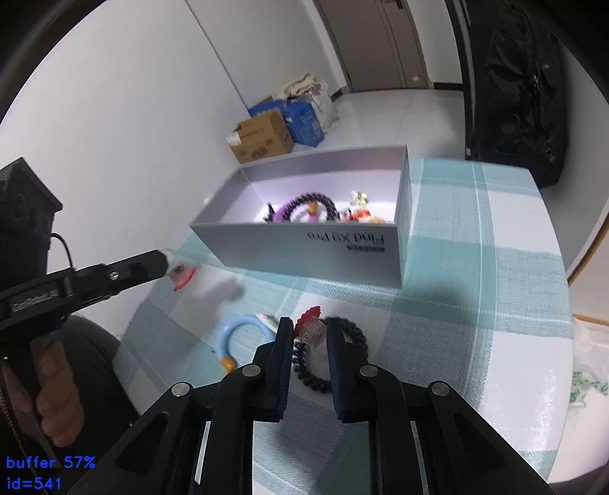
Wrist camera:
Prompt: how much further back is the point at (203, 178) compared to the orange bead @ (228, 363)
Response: approximately 33.0 in

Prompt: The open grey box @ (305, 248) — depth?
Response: approximately 6.2 in

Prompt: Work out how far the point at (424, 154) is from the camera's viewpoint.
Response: approximately 36.7 in

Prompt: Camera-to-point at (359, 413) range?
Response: approximately 2.5 in

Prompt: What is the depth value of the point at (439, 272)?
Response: approximately 6.0 in

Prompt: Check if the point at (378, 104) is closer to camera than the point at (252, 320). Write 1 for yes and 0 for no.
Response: 0

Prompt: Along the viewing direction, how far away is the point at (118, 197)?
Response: approximately 26.3 in

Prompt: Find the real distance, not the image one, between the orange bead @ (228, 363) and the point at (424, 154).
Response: approximately 45.0 in

